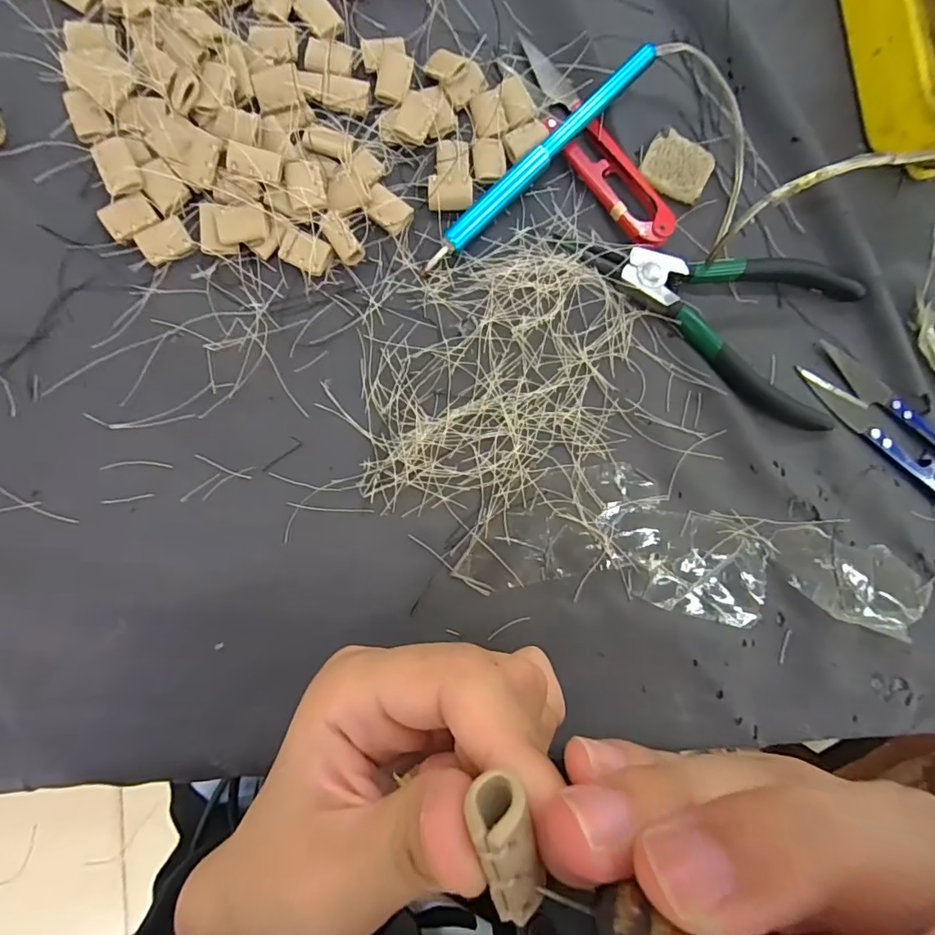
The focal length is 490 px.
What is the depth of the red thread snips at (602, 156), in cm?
22.7
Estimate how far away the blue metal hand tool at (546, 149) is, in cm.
22.1
